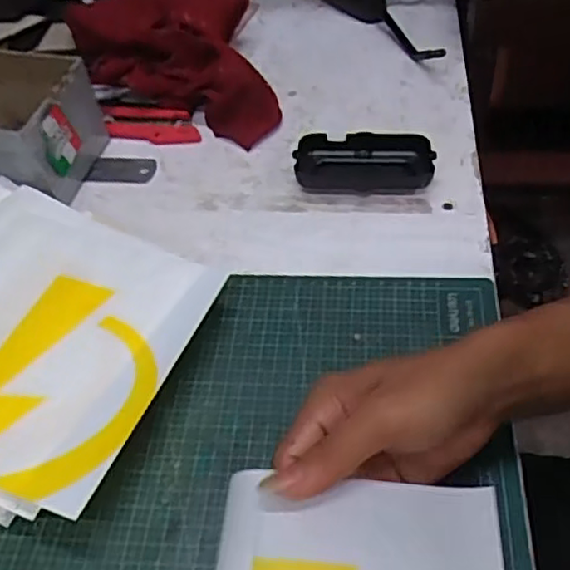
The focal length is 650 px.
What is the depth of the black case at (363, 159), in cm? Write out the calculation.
Opposite edges: (293, 158), (436, 158)
Physical size ≈ 11.8 cm
Size in pixels = 436 − 293 = 143 px
Depth = focal length × physical size ÷ size in pixels = 650 × 11.8 ÷ 143 = 53.6 cm
